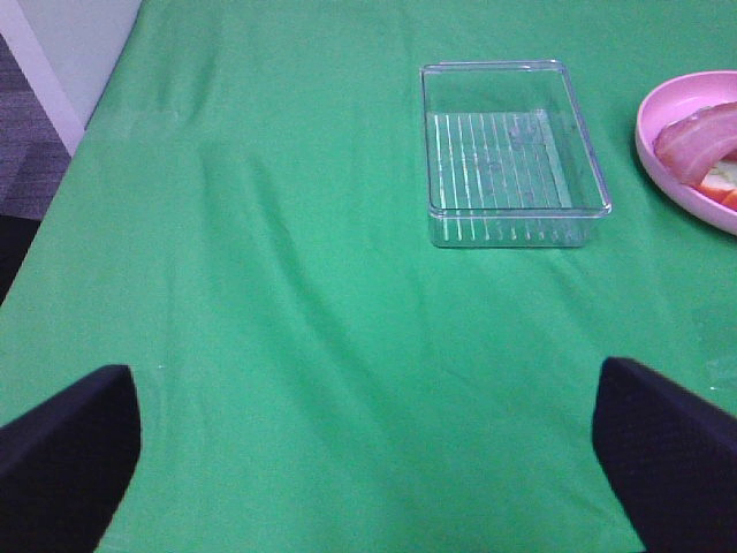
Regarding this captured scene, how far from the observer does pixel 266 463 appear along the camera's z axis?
35.3 centimetres

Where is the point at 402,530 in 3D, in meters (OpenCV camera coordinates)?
(0.021, 0.160, 0.328)

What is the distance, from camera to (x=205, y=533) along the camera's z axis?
1.082 feet

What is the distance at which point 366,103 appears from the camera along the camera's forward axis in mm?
579

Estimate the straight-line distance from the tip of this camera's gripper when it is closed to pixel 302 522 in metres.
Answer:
0.249

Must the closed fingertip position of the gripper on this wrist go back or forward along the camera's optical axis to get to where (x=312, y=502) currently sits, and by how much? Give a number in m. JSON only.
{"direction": "forward", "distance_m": 0.218}

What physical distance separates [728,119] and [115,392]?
530mm

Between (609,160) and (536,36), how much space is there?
21.1 cm

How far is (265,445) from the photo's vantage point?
36.0 centimetres

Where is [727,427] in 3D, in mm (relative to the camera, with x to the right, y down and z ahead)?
(56, 27, 89)

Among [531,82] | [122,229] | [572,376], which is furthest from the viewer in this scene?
[531,82]

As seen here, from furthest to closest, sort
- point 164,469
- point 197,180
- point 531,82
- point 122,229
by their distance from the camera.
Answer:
point 531,82 > point 197,180 > point 122,229 > point 164,469

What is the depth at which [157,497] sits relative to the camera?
34.2cm

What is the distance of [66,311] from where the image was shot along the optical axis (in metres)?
0.426

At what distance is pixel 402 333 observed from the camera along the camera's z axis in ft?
1.340

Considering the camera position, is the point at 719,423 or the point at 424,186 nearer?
the point at 719,423

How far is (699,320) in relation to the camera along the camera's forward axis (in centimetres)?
41.0

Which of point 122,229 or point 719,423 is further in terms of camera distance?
point 122,229

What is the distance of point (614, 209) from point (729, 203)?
0.084m

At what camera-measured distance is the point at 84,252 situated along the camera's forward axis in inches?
18.14

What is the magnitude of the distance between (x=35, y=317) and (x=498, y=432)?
33.9cm

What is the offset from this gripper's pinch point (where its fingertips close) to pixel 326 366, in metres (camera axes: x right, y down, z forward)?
(-0.027, 0.048, 0.271)

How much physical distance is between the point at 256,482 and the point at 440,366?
0.458 feet

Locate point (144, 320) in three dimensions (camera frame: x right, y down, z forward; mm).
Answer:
(-163, 51, 419)

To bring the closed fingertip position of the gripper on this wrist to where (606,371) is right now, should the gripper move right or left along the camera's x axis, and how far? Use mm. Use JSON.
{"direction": "right", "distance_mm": 49}

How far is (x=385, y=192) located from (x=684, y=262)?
24.3 centimetres

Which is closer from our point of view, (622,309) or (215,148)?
(622,309)
